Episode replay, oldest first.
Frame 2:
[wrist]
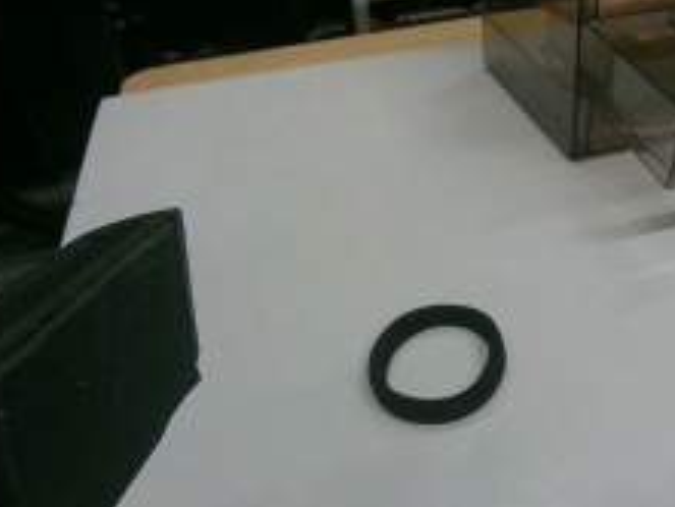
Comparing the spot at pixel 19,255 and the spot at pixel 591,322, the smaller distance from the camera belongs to the spot at pixel 591,322.
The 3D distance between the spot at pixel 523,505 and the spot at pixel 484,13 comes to 30.3 cm.
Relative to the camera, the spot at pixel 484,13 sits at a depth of 39.1 cm.
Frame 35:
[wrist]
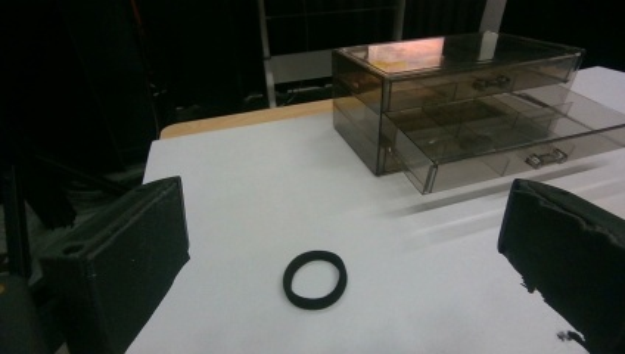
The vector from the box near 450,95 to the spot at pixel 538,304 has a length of 19.4 cm.
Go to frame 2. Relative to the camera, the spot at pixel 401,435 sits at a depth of 21.1 cm.
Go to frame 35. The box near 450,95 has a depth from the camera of 31.1 cm.
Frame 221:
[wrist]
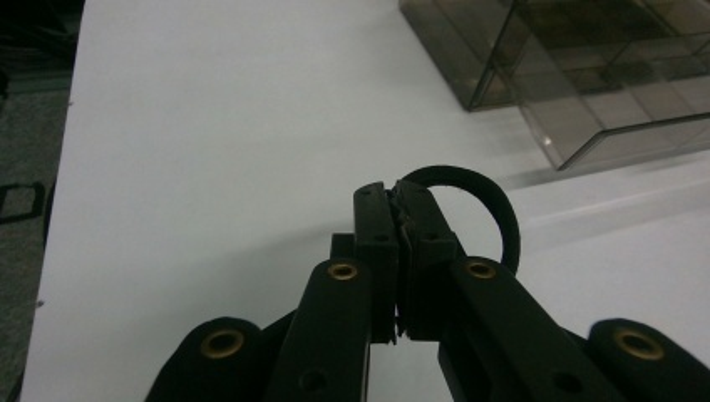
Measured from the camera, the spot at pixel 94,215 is 18.1 cm away.
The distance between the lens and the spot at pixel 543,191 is 21.1 cm.
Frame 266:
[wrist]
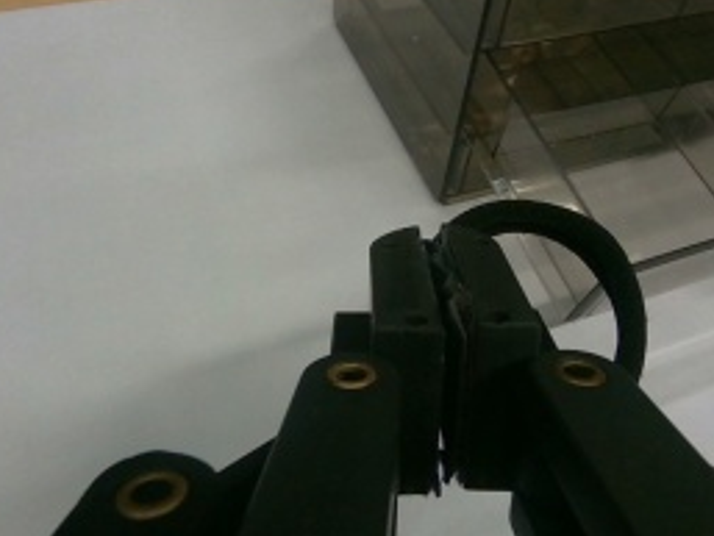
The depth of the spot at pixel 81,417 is 19.0 cm.
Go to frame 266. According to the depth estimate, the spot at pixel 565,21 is 18.7 cm from the camera.
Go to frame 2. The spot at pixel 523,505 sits 18.5 cm from the camera.
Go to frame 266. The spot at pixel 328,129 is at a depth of 26.6 cm.
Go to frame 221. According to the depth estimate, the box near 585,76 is 23.3 cm from the camera.
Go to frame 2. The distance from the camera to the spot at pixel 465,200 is 30.3 cm.
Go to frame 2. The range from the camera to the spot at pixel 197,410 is 23.5 cm.
